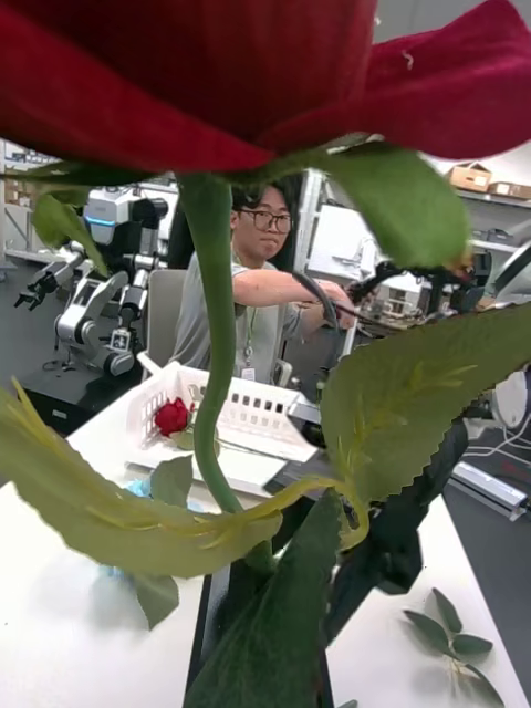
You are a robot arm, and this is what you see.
Question: Now find how far the red flower at pixel [169, 416] is from point [52, 285]. Answer in a sentence.
Answer: A string stretched from point [52, 285] to the red flower at pixel [169, 416] would measure 1.67 meters.

Question: closest to cam between point [478, 628] and the red flower at pixel [169, 416]? Answer in a sentence.
Answer: Comparing how far point [478, 628] and the red flower at pixel [169, 416] are from the camera, the nearer is point [478, 628].

Question: Range to point [52, 285]? Answer in a sentence.
Answer: The camera sees point [52, 285] at a depth of 2.17 meters.

Question: Ranking point [131, 697] and point [47, 269] by distance from the camera, which comes out farther? Answer in a sentence.
Answer: Ranking point [131, 697] and point [47, 269] by depth, the farther comes out as point [47, 269].

Question: Which one is more distant from the lens: point [389, 545] or point [53, 282]? Answer in a sentence.
Answer: From the camera's viewpoint, the farther of point [389, 545] and point [53, 282] is point [53, 282].

Question: How far away does point [511, 555] sit from the point where this was shot? Answer in a sentence.
Answer: The distance between the lens and point [511, 555] is 1.92 meters.

